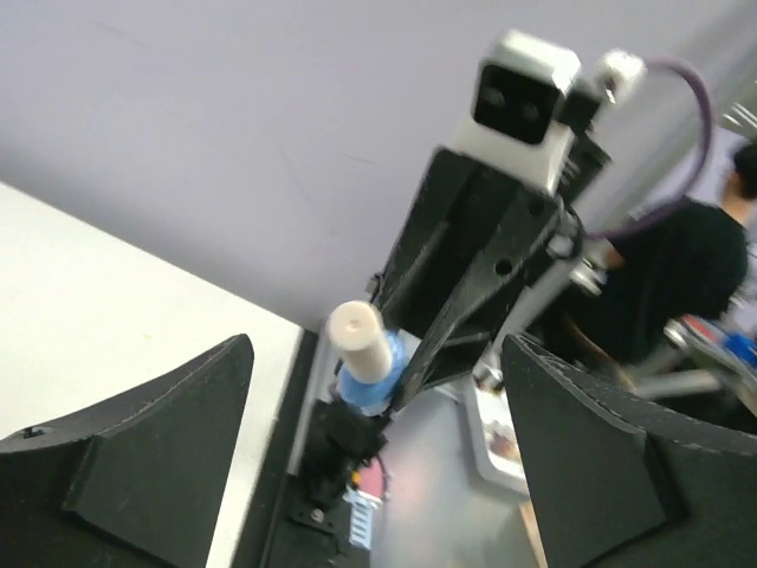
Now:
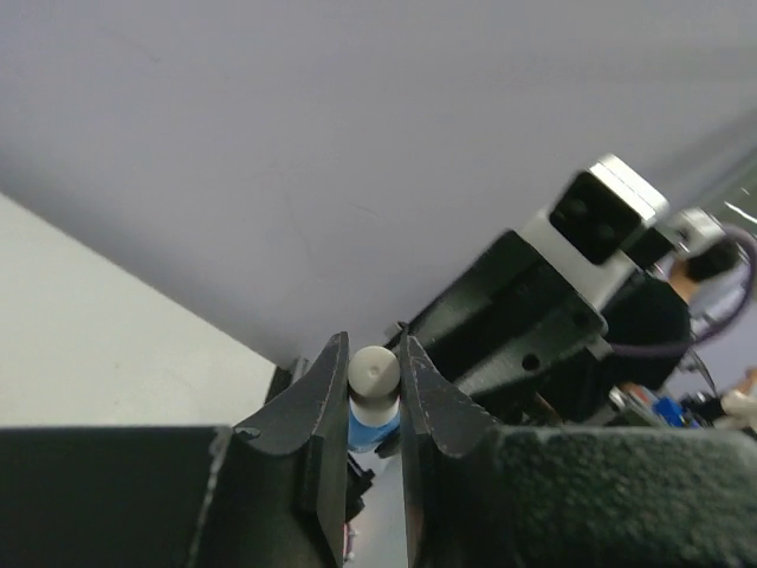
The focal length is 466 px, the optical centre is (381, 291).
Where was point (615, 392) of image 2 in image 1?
[671, 328]
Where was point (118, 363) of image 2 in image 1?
[148, 335]
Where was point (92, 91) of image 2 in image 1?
[90, 85]
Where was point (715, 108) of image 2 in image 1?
out of view
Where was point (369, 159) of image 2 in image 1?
[358, 107]
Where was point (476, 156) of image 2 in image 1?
[464, 87]
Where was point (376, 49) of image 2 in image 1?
out of view
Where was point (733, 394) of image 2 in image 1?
out of view
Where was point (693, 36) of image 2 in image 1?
out of view
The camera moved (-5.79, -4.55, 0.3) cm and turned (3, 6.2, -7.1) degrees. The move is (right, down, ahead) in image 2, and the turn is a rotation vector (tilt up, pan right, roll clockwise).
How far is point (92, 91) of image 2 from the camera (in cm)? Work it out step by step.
Match in image 1: (90, 85)
Lens distortion: small
With the camera's turn undone = (90, 85) rotated by (-3, -6.2, 7.1) degrees = (52, 61)
Parallax in x = 52 - 92 = -40 px
Pixels from centre = 52 - 381 = -329 px
Depth = (focal length × move right - pixels from centre × move ahead) / parallax = (466 × (-5.79) - (-329) × 0.3) / (-40) = (-2698.14 - (-98.7)) / (-40) = -2599.44 / (-40) = 65.0 cm
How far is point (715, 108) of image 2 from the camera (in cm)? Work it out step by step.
Match in image 1: out of view, so can't triangulate
Estimated depth ≈ 62.1 cm
